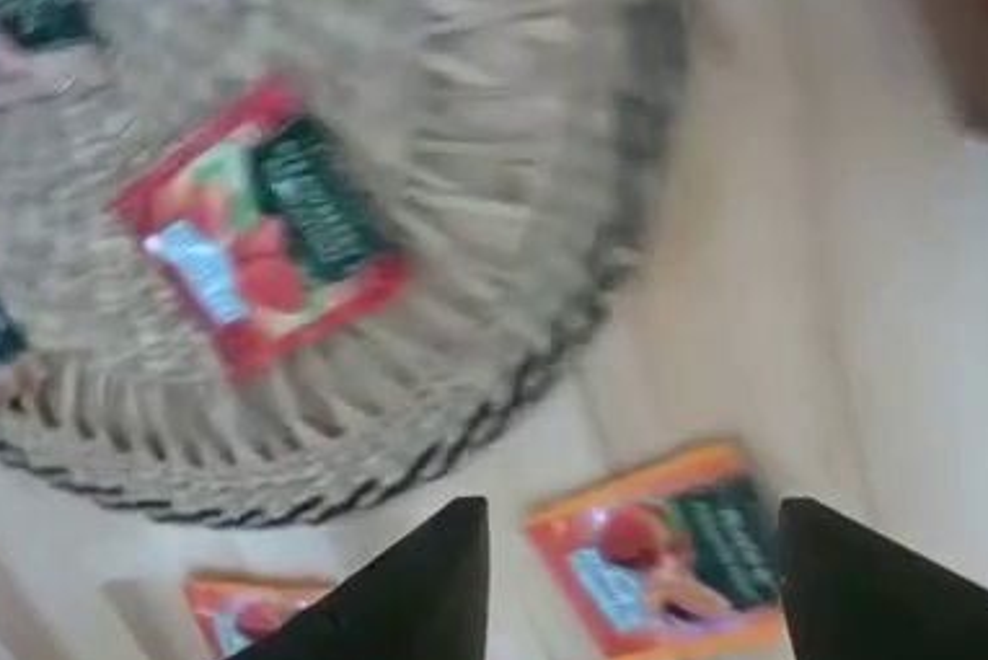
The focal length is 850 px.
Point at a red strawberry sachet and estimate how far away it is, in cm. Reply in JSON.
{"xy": [249, 216], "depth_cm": 23.6}
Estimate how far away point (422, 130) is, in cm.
21.6
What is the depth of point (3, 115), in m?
0.252
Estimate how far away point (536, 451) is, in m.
0.250
